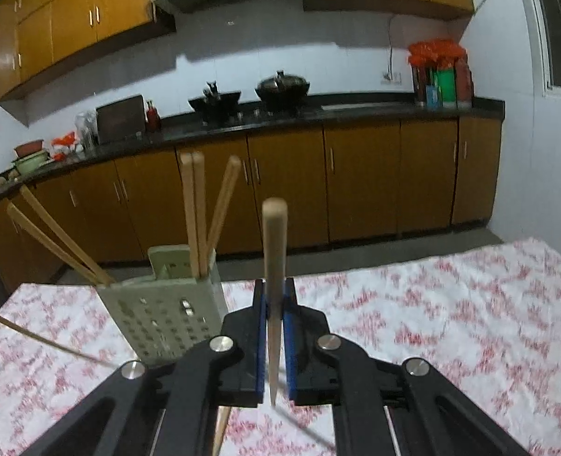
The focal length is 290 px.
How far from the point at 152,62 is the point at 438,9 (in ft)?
6.717

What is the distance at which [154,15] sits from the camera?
120.5cm

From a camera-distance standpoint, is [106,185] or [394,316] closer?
[394,316]

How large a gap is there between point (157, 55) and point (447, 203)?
7.157 feet

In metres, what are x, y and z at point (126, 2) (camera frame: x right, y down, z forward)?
(-0.919, -1.351, 1.122)

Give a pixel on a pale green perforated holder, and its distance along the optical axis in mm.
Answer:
(163, 309), 267 mm

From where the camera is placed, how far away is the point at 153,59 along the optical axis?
64.35 inches

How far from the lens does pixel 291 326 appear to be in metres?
0.089

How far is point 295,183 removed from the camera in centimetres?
147.9

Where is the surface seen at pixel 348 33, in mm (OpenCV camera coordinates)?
(478, -1324, 1592)

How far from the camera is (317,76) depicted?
5.682 feet

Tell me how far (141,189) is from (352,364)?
1628mm

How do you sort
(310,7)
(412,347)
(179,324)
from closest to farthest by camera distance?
1. (179,324)
2. (412,347)
3. (310,7)

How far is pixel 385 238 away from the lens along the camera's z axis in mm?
1714

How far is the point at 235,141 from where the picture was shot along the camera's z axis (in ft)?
4.511

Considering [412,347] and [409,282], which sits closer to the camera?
[412,347]

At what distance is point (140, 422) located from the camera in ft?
0.165

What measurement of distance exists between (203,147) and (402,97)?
4.699ft
